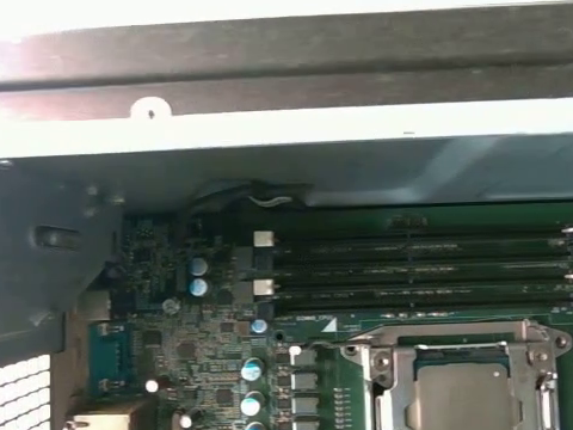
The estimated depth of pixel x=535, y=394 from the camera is 193 millimeters.
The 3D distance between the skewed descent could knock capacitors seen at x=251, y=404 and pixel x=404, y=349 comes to 70 millimeters.
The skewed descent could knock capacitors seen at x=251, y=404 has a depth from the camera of 203 millimeters.
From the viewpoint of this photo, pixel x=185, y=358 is 217 millimeters away.
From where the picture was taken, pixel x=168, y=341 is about 219 millimeters away.
